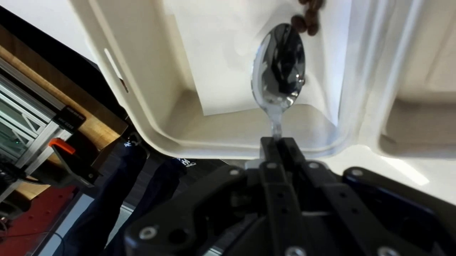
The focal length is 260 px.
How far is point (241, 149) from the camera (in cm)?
20.3
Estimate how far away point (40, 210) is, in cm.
253.8
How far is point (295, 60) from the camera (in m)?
0.16
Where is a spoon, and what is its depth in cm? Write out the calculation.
Pixel: (279, 67)
Edge pixels: (252, 75), (304, 80)
Apparent size = sqrt((304 - 252)^2 + (80 - 75)^2) = 52 px
Actual size: about 3.3 cm
Distance from the camera = focal length * actual size / apparent size = 260 * 3.3 / 52 = 16.5 cm
